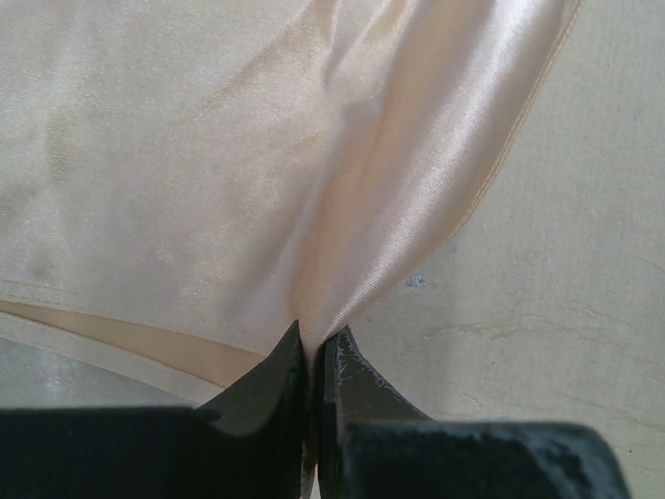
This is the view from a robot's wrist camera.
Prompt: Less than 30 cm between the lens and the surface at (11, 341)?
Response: yes

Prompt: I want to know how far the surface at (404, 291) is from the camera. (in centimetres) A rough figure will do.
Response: 18

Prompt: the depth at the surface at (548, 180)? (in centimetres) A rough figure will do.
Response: 19

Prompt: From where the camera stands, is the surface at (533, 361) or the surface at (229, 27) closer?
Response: surface at (229, 27)

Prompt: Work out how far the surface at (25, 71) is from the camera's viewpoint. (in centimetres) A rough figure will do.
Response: 14

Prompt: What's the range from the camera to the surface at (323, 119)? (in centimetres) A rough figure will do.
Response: 17

